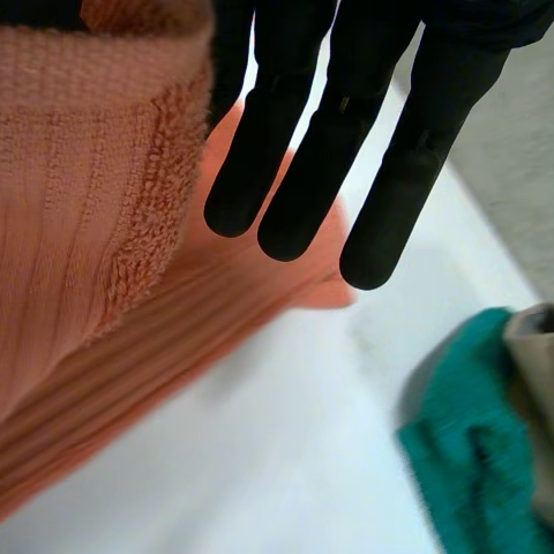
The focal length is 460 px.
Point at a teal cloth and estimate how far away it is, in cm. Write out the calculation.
Pixel: (466, 443)
Endpoints: (408, 455), (525, 430)
Size in the image = √((525 - 408)² + (455 - 430)²) = 120 px
Physical size ≈ 5.9 cm
Depth = focal length · physical size / size in the image = 460 · 5.9 / 120 = 22.6 cm
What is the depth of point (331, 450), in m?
0.22
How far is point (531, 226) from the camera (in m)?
0.51
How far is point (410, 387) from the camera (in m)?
0.28
